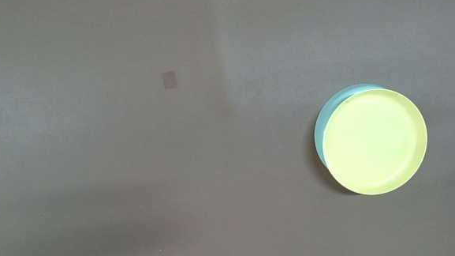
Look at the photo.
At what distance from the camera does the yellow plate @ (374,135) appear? It's about 55.5 centimeters away.
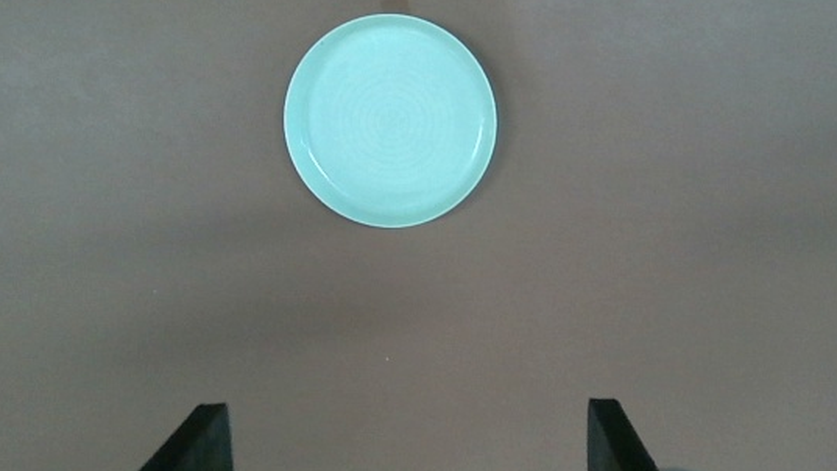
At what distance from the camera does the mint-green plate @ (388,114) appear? It's about 54.1 centimeters away.
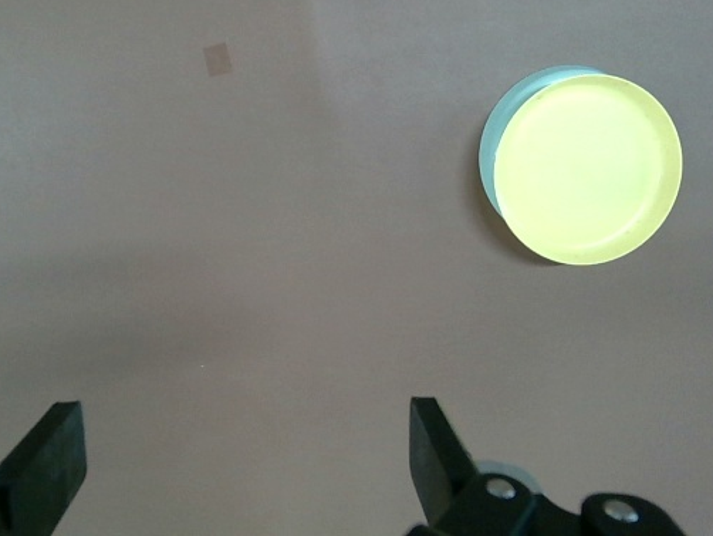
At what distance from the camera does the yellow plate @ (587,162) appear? It's about 55.5 centimeters away.
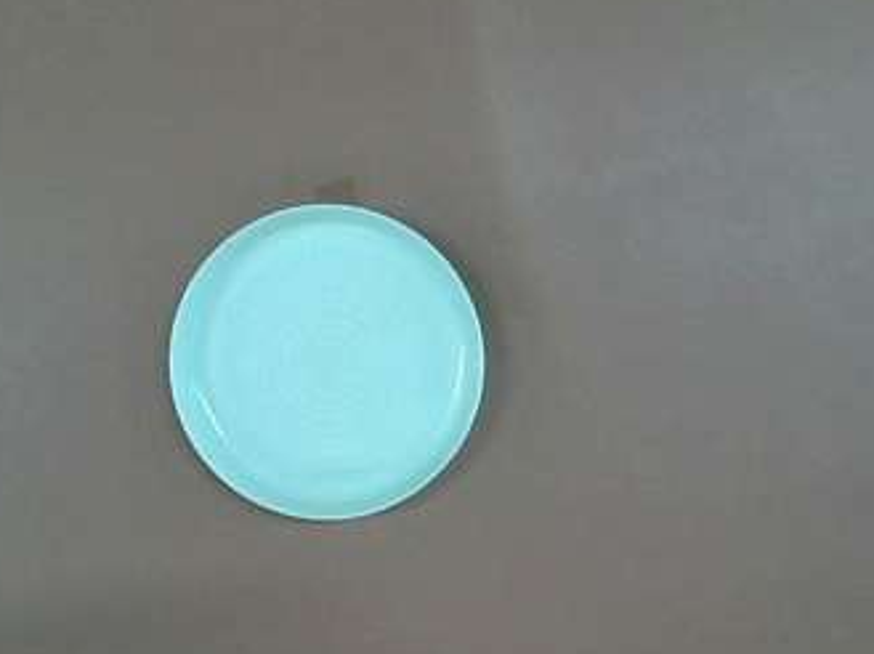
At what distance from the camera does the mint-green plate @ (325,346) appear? It's about 62.0 centimeters away.
